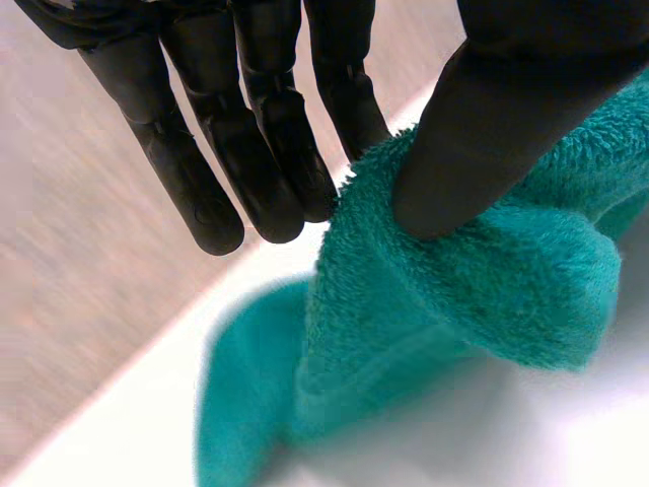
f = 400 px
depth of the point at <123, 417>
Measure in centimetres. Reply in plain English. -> In this image, the depth of the point at <123, 417> is roughly 48.1cm.
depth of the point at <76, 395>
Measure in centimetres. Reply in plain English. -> In this image, the depth of the point at <76, 395> is roughly 55.5cm.
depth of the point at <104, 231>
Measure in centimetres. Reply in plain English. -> In this image, the depth of the point at <104, 231> is roughly 54.3cm.
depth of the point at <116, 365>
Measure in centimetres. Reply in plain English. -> In this image, the depth of the point at <116, 365> is roughly 57.8cm.
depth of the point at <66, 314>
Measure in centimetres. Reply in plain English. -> In this image, the depth of the point at <66, 314> is roughly 53.3cm.
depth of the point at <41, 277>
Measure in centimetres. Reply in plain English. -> In this image, the depth of the point at <41, 277> is roughly 50.9cm.
